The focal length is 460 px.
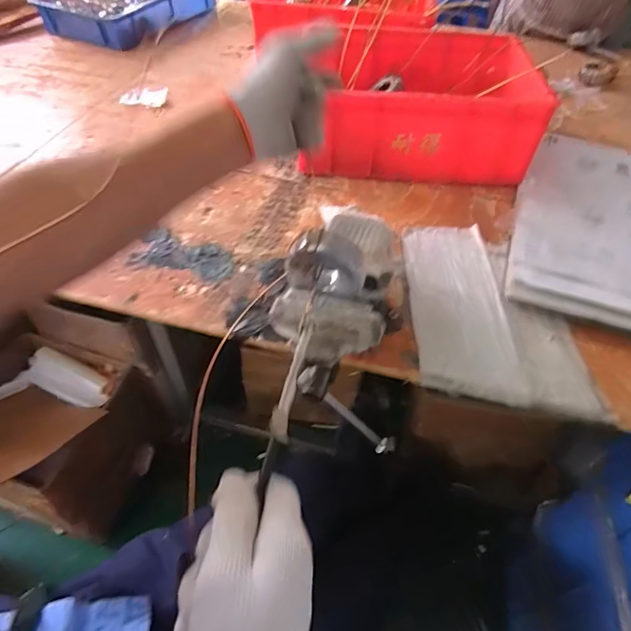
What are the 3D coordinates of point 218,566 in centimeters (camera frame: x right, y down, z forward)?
(-5.5, 14.4, 26.1)

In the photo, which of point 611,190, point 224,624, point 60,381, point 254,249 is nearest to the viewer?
point 224,624

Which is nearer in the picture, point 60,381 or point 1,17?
point 60,381

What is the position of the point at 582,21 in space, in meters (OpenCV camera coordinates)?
(0.687, -0.756, 1.170)

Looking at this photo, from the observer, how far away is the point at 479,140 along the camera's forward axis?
0.727m

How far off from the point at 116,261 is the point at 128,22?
86.2 centimetres

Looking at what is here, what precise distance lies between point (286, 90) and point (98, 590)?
540 millimetres

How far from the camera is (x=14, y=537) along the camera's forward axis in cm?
103.6

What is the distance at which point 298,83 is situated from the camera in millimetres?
424

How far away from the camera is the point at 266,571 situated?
0.260 metres

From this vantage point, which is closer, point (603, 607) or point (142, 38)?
point (603, 607)

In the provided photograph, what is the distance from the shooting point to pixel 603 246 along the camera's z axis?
2.079ft

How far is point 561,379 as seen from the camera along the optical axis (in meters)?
0.529

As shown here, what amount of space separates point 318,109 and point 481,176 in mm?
427

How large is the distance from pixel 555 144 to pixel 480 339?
51.3 cm

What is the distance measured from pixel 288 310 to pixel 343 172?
1.407 feet

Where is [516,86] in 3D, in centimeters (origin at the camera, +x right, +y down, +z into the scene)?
(31.0, -35.4, 70.3)

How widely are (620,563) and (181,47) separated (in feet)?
4.576

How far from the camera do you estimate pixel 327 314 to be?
1.402 ft

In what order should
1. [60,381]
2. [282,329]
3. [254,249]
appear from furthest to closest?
[60,381] > [254,249] > [282,329]

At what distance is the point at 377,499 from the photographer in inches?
41.10

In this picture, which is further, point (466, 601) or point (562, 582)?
point (466, 601)

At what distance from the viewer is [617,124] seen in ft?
3.118
